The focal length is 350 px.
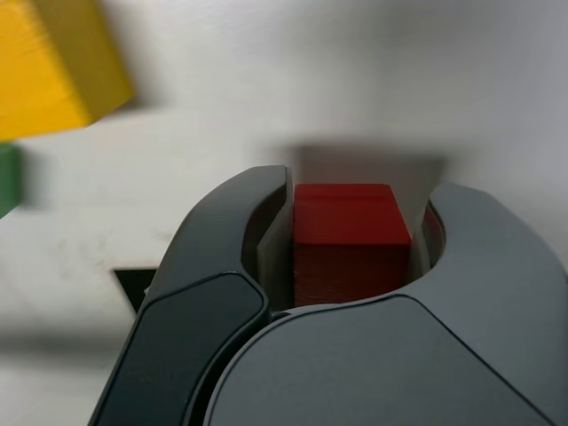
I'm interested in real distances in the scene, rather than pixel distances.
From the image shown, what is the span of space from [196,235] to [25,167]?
14.3cm

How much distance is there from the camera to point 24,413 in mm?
343

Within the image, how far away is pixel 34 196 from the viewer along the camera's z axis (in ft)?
0.606

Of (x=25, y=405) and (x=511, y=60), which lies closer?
(x=511, y=60)

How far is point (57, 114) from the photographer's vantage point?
11.7 cm

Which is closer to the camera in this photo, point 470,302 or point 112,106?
point 470,302

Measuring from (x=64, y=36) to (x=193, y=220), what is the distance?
3.21 inches

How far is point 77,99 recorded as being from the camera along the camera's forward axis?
11.7 centimetres

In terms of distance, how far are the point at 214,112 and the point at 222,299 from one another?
0.103m

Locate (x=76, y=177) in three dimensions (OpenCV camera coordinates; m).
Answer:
(-0.104, -0.018, 0.176)

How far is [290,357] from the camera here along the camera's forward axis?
56 mm

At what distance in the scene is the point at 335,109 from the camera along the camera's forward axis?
146mm

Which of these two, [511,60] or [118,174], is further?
[118,174]

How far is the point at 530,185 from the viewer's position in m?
0.160

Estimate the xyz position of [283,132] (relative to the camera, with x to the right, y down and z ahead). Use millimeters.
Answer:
(1, -36, 154)

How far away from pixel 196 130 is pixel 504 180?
0.470ft

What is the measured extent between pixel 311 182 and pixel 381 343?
0.116 m

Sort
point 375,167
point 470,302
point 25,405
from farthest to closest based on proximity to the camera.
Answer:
point 25,405 > point 375,167 > point 470,302

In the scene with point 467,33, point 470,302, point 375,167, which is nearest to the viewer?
point 470,302

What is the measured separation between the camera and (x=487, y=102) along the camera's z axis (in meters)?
0.140

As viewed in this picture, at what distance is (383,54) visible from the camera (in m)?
0.132

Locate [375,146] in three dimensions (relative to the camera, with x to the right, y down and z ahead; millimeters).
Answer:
(42, -30, 154)

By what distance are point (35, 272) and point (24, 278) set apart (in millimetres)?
11
